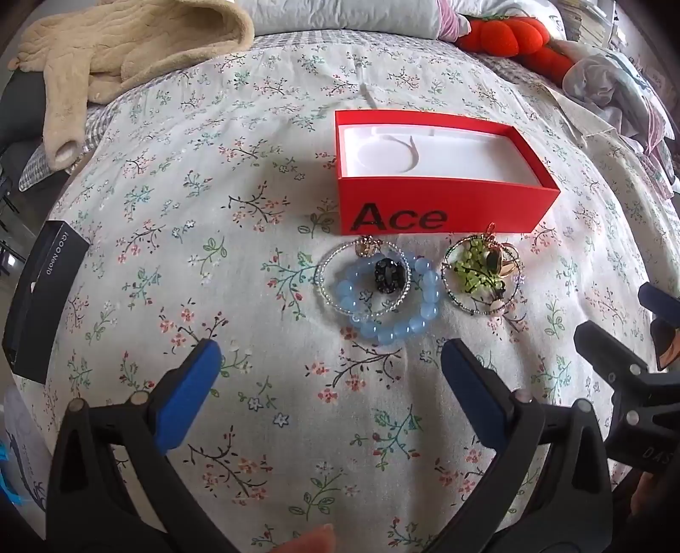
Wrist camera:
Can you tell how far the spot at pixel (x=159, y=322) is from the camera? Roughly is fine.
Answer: 165 mm.
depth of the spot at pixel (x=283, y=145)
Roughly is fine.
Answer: 245 mm.
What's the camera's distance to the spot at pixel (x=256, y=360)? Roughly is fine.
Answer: 154 mm.
